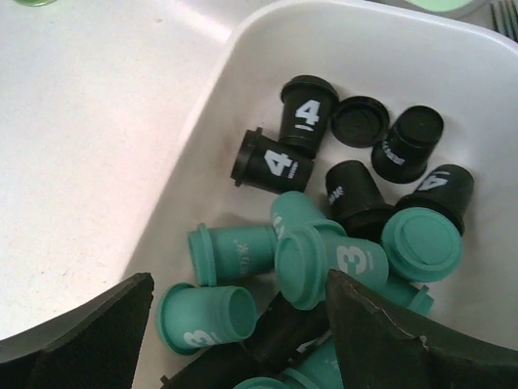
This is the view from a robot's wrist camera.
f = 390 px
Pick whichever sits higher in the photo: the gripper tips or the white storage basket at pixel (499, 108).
In the photo, the white storage basket at pixel (499, 108) appears higher than the gripper tips.

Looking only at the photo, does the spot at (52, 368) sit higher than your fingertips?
No.

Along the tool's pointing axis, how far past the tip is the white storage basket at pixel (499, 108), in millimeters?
The white storage basket at pixel (499, 108) is 97 millimeters ahead.

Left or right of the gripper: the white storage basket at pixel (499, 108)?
From what I can see, right.

